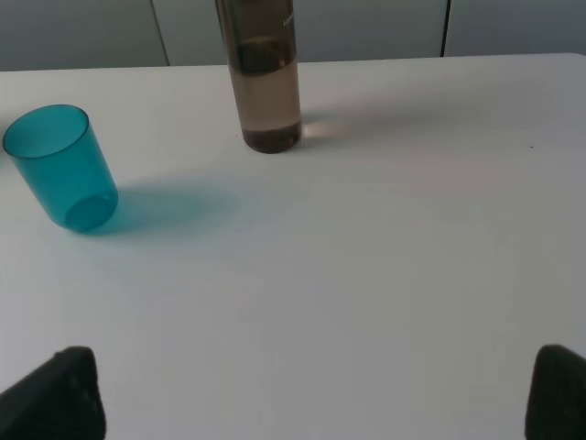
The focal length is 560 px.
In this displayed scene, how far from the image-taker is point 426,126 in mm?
580

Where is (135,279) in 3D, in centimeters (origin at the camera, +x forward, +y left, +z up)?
(46.9, 13.4, -4.8)

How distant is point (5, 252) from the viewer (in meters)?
0.496

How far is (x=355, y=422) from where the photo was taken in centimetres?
37.5

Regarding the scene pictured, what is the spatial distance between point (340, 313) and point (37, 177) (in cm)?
26.3

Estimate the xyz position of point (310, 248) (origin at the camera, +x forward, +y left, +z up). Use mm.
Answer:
(481, -14, -24)

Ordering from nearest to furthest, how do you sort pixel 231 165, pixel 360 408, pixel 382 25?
pixel 360 408, pixel 231 165, pixel 382 25

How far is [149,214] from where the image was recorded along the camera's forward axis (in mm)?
518

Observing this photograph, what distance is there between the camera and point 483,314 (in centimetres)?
42.7

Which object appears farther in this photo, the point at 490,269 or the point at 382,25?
the point at 382,25

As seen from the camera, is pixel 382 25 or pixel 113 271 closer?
pixel 113 271

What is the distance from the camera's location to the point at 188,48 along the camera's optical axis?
82.6 cm

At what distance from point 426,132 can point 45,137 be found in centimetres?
36.0

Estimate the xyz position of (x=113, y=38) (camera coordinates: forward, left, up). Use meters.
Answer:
(0.827, 0.267, 0.268)

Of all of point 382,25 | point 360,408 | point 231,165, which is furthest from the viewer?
point 382,25

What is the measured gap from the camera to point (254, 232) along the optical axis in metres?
0.497

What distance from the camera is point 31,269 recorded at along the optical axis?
1.581 ft

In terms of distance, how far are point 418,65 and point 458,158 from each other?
15.8 cm

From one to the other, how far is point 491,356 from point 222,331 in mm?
198

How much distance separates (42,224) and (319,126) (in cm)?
28.5

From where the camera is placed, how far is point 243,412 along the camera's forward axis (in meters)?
0.385

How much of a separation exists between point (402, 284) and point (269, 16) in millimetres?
244
